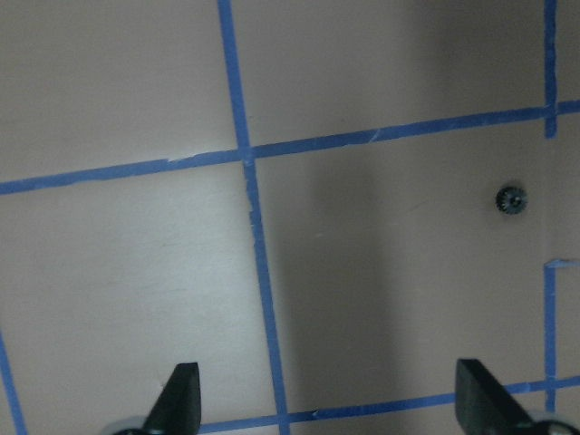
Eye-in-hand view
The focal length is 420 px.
(1) How far are the gripper fingertips from the gear in cm? Format: JSON
Solution: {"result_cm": 25.5}
